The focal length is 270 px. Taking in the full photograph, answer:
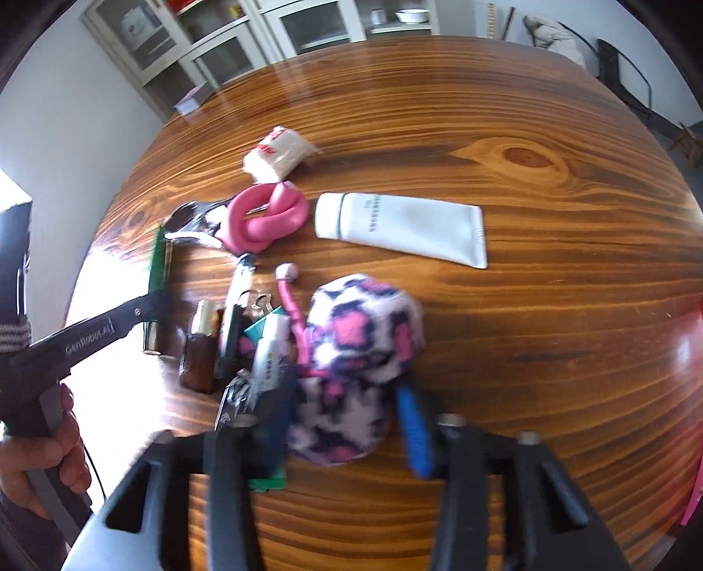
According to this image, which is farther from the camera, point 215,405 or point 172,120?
point 172,120

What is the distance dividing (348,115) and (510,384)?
0.271 m

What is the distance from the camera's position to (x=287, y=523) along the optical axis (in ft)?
0.369

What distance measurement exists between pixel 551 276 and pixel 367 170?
0.150 metres

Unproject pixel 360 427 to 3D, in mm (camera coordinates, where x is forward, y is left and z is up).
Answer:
(98, -6, -50)

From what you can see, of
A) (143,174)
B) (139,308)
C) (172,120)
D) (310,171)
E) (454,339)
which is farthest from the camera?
(172,120)

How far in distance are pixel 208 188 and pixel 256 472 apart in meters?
0.274

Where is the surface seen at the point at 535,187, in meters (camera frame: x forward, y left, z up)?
(0.149, -0.139, 0.082)

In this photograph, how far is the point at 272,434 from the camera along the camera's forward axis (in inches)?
2.90

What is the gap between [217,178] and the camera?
0.807 feet

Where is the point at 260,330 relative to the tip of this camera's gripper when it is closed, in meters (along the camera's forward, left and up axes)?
(0.020, 0.050, 0.019)

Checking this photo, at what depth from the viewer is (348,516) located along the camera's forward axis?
0.355 feet

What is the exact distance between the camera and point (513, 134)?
0.566ft

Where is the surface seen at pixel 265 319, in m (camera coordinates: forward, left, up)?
(0.150, 0.045, -0.011)

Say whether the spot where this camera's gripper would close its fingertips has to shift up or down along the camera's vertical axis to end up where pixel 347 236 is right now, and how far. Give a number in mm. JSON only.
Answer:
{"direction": "up", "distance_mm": 73}

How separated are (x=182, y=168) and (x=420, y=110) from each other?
12.04 inches

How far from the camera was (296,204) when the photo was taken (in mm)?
170

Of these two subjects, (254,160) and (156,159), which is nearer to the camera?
(254,160)

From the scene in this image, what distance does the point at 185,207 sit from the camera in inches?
8.34

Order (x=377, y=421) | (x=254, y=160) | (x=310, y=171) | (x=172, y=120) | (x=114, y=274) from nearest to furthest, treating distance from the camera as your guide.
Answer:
(x=377, y=421)
(x=254, y=160)
(x=310, y=171)
(x=114, y=274)
(x=172, y=120)

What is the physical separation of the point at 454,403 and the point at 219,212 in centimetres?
20.6

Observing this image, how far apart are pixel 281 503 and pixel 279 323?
105mm

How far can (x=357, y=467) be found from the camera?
4.67 inches

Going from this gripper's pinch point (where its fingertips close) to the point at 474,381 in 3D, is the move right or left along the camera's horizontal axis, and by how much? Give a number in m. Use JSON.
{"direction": "right", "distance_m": 0.063}

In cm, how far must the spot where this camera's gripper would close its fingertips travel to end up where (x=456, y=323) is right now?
6.2

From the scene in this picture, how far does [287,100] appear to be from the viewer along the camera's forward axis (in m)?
0.286

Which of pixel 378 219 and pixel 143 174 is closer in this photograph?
pixel 378 219
